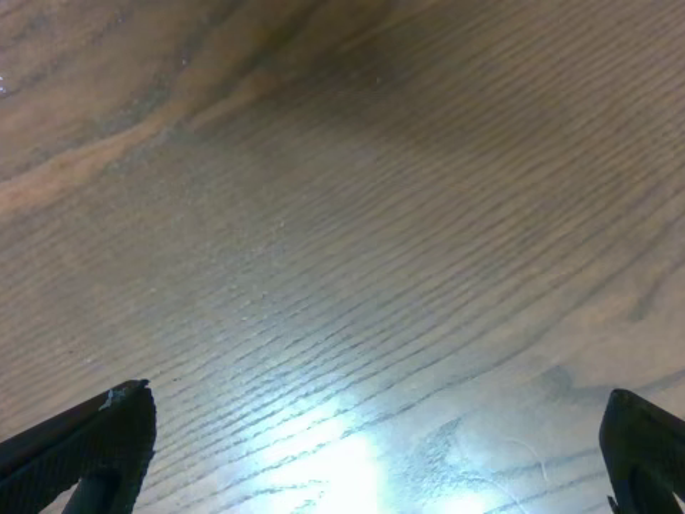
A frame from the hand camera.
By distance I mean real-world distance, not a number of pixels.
### Distance of the spot at (257, 293) relative to the spot at (381, 27)?
about 0.13 m

### I'd like the distance from the camera to the spot at (267, 112).
about 0.21 m

### What depth does the camera see the spot at (257, 293) at?
about 0.22 m

